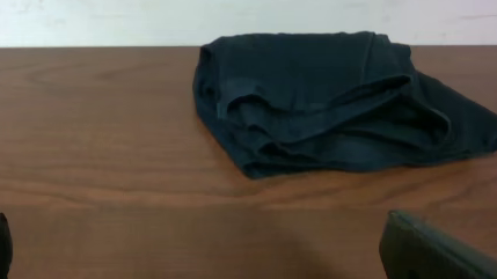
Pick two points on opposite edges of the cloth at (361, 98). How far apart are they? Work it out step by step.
Real size ≈ 28.8 cm
Edges: (196, 109), (457, 93)
Size in the image = √((457 − 196)² + (109 − 93)²) = 261 px
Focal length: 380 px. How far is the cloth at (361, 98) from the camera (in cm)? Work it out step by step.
Distance from the camera = focal length × real size ÷ size in the image = 380 × 28.8 ÷ 261 = 41.9 cm
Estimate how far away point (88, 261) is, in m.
0.28
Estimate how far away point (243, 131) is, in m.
0.36
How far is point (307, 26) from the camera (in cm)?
59.3
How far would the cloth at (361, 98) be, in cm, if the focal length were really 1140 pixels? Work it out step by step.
Distance from the camera = focal length × real size ÷ size in the image = 1140 × 28.8 ÷ 261 = 125.8 cm
